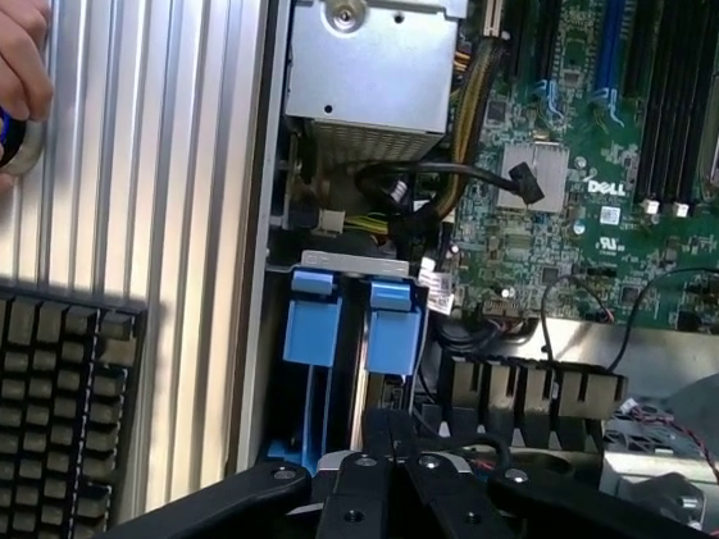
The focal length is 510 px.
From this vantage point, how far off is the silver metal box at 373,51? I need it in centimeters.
19.5 centimeters
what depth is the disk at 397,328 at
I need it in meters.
0.210 meters
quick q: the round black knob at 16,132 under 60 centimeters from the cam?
yes
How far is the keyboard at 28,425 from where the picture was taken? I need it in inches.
13.2 inches
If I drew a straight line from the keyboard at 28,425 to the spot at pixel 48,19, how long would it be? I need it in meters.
0.276 meters
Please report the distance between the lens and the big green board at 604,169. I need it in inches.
13.9 inches
